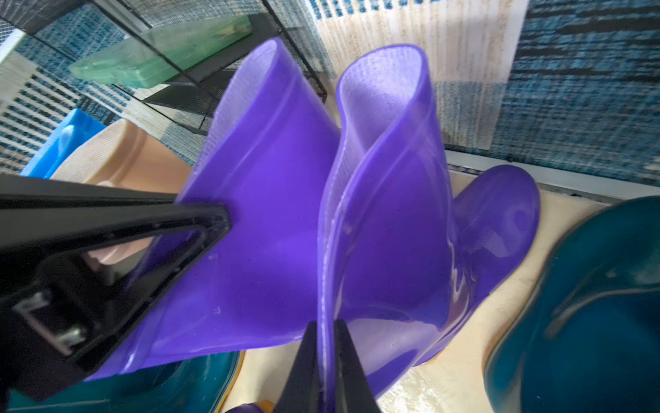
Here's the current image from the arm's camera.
Tell me the distance between the camera and pixel column 207, row 193. Report lengths in cm. Number only. Answer: 11.7
Depth-wise, pixel column 187, row 232 or pixel column 554, row 118: which comes first? Answer: pixel column 187, row 232
Pixel column 313, row 318 — depth? Report lengths in cm. Number only. Answer: 16.3
Pixel column 313, row 318 from pixel column 554, row 118, distance? Report lengths in cm. Number only. Answer: 31.4
